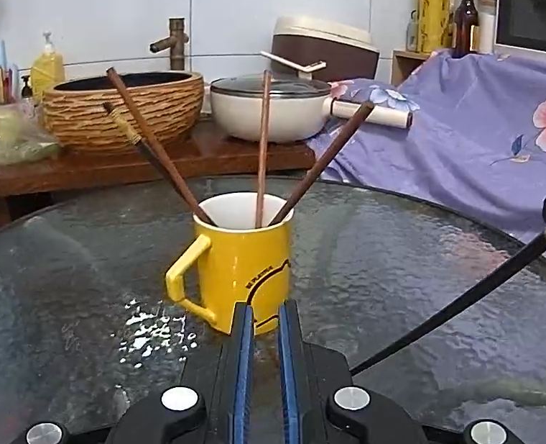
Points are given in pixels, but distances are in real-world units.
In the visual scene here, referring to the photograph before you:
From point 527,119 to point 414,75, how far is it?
45.0 cm

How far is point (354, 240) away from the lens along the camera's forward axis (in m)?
0.563

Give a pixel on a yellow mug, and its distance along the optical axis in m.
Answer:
[247,269], 0.356 m

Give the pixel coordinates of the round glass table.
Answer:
(17,291)

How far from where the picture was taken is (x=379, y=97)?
3.170 feet

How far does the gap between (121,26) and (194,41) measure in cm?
22.5

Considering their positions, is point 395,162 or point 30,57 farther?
point 30,57

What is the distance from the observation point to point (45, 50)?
1.039 meters

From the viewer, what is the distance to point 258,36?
1269mm

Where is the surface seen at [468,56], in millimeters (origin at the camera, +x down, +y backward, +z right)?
(-456, -1087, 551)

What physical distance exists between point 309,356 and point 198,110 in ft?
3.086

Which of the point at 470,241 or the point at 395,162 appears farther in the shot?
the point at 395,162

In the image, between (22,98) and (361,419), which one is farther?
(22,98)

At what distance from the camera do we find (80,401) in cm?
29.9

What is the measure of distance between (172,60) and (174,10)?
168 mm

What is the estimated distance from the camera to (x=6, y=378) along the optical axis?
1.005ft

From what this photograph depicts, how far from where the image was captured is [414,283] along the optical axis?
471mm

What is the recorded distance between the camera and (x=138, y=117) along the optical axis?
0.332 metres

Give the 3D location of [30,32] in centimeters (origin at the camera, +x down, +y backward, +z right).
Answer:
(-53.8, -104.5, -69.9)
